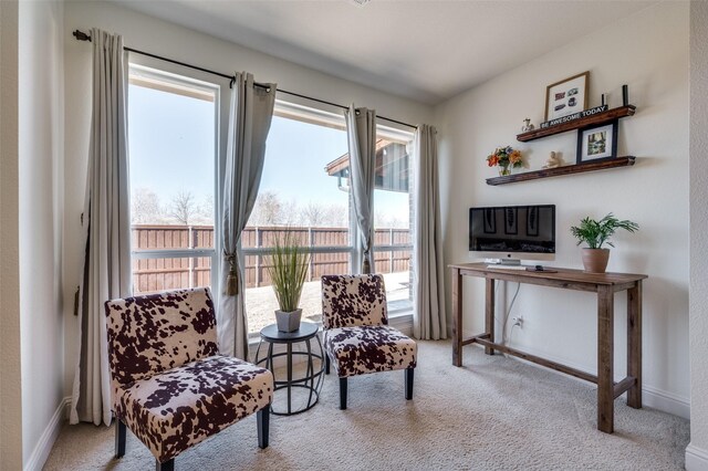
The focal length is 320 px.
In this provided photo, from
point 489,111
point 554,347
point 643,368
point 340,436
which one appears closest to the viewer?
point 340,436

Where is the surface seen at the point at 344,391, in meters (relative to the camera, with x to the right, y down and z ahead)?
(-0.06, 1.02, 2.06)

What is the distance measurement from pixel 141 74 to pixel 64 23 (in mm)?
437

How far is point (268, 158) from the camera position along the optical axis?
2715 millimetres

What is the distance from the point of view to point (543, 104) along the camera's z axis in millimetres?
2688

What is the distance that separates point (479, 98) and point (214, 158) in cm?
260

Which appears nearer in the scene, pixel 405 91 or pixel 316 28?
pixel 316 28

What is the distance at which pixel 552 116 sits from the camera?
2602mm

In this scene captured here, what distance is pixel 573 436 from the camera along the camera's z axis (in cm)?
178

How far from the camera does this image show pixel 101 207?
192 centimetres

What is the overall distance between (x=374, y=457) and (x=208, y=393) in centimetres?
89

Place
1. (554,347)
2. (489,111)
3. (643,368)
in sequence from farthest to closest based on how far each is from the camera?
(489,111) > (554,347) > (643,368)

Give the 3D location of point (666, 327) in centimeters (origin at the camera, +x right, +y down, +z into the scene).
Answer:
(200, 59, 203)

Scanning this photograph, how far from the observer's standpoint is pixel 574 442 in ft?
5.64

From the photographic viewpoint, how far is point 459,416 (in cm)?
197

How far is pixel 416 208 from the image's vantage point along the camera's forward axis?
11.1ft

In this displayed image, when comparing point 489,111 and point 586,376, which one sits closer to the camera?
point 586,376

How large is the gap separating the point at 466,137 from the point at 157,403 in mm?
3340

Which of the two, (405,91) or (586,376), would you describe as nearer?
(586,376)

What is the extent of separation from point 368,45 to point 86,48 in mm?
1929

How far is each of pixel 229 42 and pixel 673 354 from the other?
3794 mm

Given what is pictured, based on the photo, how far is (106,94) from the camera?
1.95m

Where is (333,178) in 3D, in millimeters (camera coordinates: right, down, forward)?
(-199, -555, 3090)
